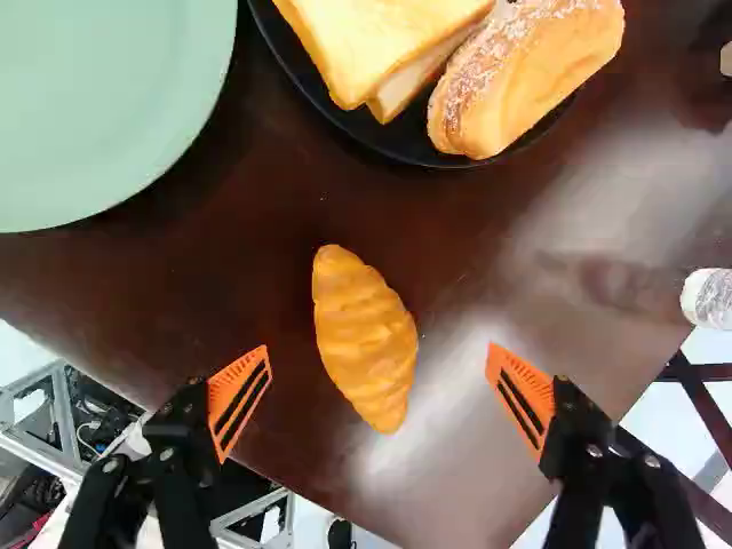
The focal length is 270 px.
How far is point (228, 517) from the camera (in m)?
0.474
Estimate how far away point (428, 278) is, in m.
0.218
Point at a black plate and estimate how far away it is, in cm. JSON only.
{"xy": [355, 122], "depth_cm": 17.5}
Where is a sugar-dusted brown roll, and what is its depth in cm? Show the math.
Pixel: (525, 74)
Opposite edges: (485, 25), (555, 106)
Span in the image = √((555 − 485)² + (106 − 25)²) = 107 px
Real span ≈ 6.1 cm
Distance = focal length × real span / span in the image = 270 × 6.1 / 107 = 15.4 cm
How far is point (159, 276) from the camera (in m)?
0.178
